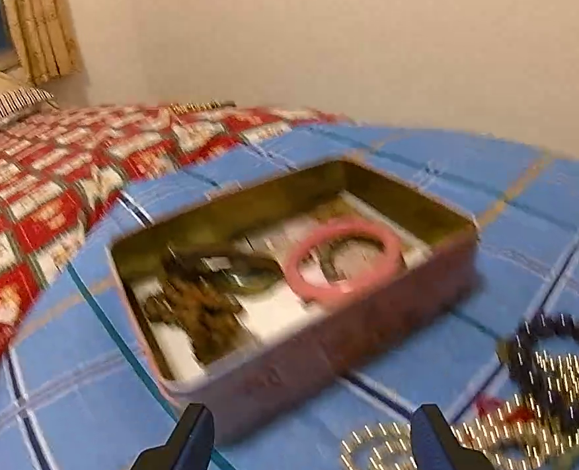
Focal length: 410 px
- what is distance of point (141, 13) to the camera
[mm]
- about 2036 mm
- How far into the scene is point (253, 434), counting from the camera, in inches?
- about 7 in
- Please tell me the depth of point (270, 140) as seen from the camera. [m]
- about 0.47 m
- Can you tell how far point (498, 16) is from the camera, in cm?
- about 101 cm
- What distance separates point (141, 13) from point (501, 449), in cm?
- about 256 cm
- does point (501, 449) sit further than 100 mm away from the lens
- yes
